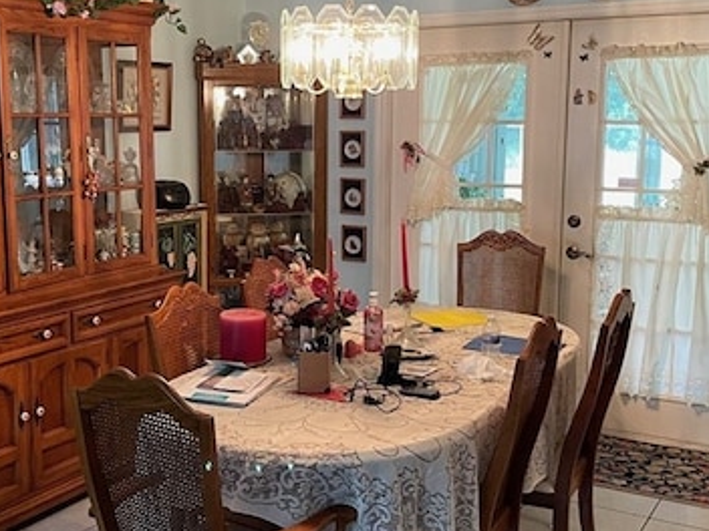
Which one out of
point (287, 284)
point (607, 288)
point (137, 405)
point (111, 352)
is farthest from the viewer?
point (607, 288)

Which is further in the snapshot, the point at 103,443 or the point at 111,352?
the point at 111,352

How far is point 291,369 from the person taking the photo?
2.75m

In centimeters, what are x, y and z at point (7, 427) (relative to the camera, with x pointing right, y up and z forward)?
(-124, -58, 323)

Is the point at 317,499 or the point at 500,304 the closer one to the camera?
the point at 317,499

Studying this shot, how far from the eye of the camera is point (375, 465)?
2.10 m

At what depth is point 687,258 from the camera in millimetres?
4171

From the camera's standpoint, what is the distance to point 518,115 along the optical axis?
4.44 metres

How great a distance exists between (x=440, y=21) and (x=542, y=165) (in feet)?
2.87

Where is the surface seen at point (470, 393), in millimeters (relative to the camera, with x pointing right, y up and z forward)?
(316, -350, 2548)

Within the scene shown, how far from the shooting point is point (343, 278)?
5.05m

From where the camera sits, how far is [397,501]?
212cm

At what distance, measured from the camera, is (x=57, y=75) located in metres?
3.44

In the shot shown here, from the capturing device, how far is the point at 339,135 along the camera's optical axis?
15.9 ft

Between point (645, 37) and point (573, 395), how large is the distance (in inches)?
71.4

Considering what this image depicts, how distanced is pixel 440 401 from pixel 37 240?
1.79 metres

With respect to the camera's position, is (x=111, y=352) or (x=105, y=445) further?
(x=111, y=352)

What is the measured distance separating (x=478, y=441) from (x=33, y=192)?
1.96m

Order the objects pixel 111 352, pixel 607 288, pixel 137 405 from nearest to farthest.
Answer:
pixel 137 405
pixel 111 352
pixel 607 288

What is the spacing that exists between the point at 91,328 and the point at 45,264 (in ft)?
1.01

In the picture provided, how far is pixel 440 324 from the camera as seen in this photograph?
3.29 metres

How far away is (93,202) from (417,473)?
2.03 m

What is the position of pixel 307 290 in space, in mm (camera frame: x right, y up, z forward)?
(-138, -72, 2650)
